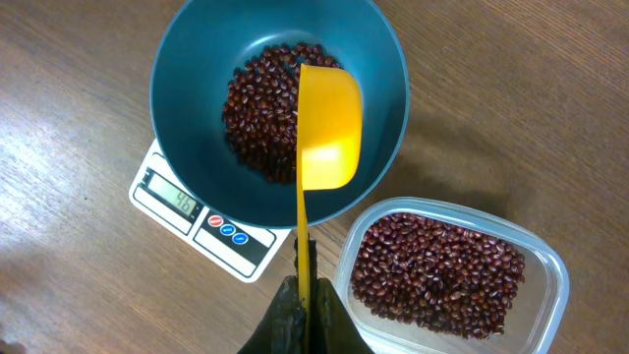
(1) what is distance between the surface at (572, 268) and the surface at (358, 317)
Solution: Roughly 0.21 m.
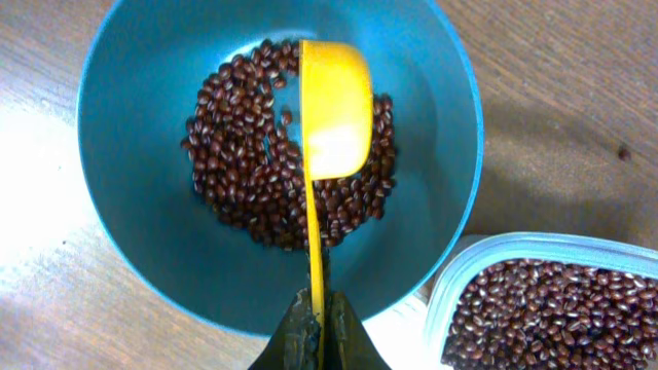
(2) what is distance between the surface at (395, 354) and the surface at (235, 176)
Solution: Roughly 0.18 m.
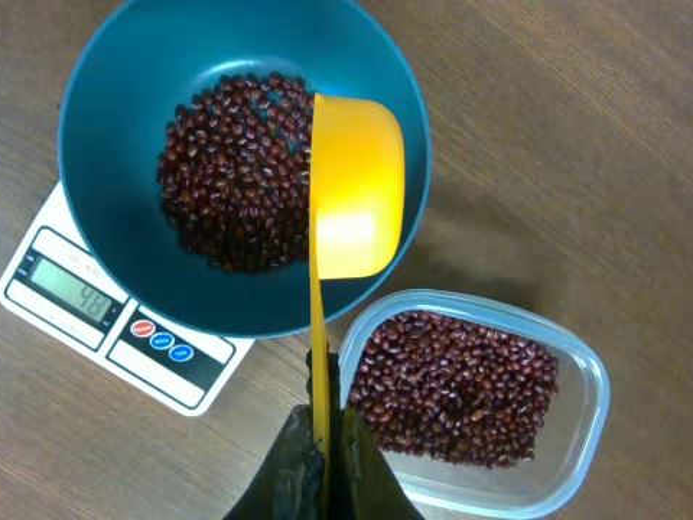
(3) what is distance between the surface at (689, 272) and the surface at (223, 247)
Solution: Roughly 0.34 m.
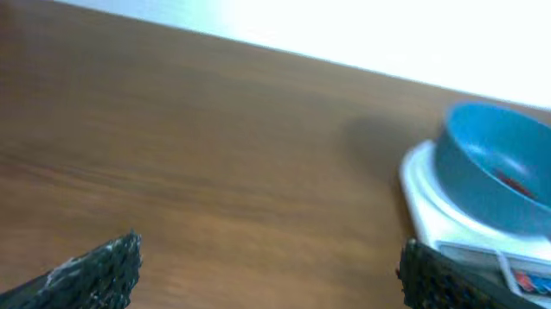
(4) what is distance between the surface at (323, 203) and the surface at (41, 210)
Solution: Roughly 0.28 m.
